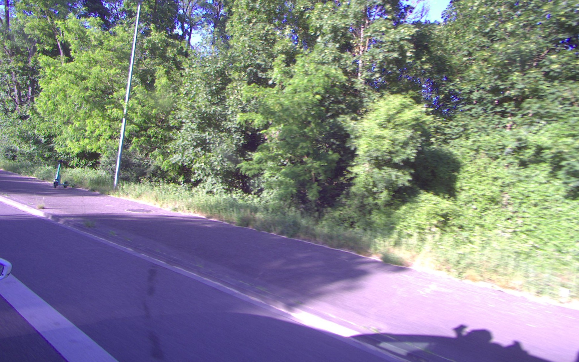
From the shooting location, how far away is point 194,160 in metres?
12.1

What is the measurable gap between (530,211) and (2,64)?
1657 inches

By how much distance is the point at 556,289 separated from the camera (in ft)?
16.4

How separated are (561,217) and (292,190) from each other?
7035 millimetres

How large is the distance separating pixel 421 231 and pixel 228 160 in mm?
7552

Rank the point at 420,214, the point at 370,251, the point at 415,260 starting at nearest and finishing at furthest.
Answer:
the point at 415,260 → the point at 370,251 → the point at 420,214

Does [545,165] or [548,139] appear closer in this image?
[548,139]

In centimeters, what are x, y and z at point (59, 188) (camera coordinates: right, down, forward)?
(-1029, -2, 1324)

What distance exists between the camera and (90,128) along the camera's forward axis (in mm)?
15306

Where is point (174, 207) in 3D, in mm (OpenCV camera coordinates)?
(-3998, 597, 10189)

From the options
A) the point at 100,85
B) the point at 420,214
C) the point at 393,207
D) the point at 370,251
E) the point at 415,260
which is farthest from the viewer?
the point at 100,85

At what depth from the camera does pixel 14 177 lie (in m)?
16.4

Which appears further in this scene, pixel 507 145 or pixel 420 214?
pixel 507 145

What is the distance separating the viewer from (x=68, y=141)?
16.3 meters

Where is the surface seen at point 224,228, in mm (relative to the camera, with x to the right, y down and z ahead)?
(-1862, 1057, 8315)

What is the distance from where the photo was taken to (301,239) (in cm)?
767

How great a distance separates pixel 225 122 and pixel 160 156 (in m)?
4.97

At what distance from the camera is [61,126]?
18.3 m

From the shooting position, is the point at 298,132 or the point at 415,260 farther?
the point at 298,132

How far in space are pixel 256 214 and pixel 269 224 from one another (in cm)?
85

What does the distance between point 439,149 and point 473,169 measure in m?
1.82

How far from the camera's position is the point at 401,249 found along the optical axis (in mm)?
6624

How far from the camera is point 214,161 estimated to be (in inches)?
457
